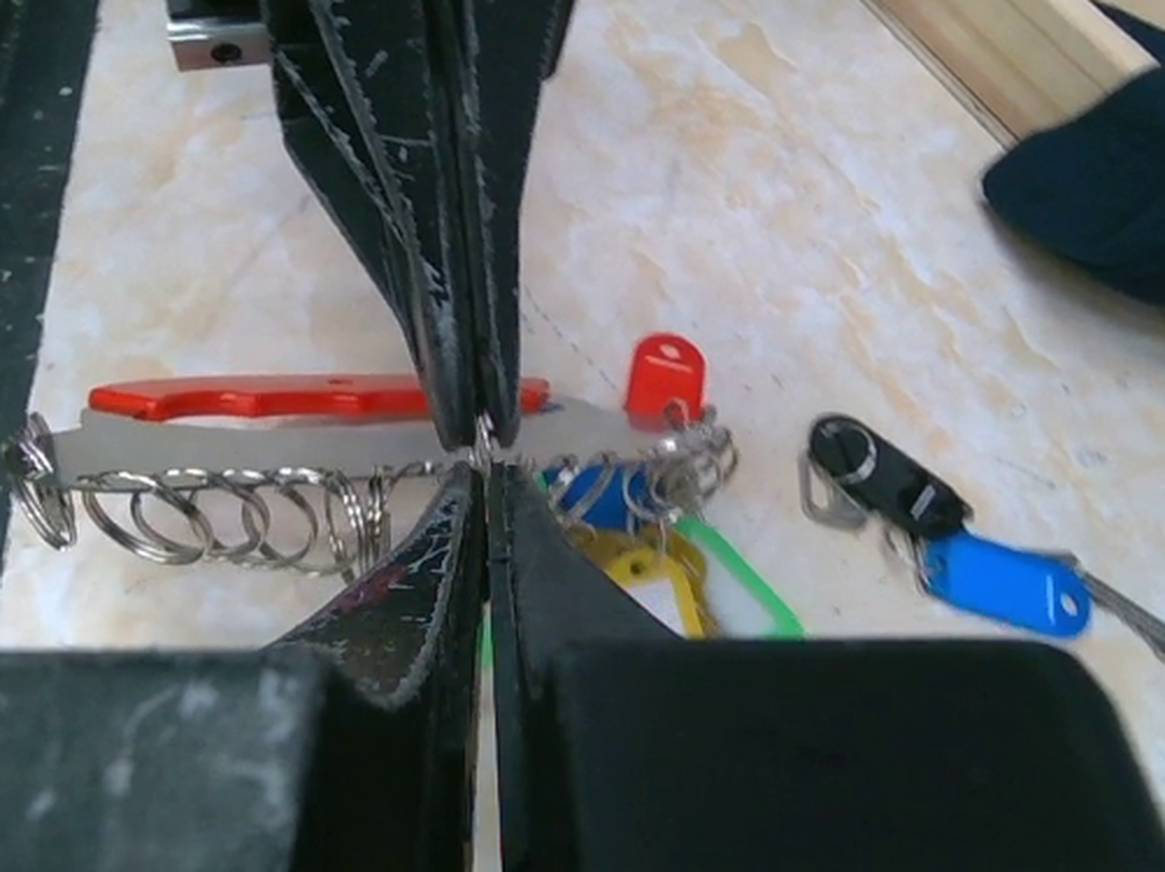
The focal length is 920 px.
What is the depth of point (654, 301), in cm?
28.8
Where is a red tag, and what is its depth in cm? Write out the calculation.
Location: (666, 380)
Opposite edges: (630, 374), (702, 378)
Apparent span = sqrt((702 - 630)**2 + (378 - 374)**2) = 72 px
True span ~ 2.1 cm
Distance from the camera = focal length * true span / apparent span = 920 * 2.1 / 72 = 26.8 cm
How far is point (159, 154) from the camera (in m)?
0.287
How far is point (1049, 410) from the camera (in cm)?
29.0
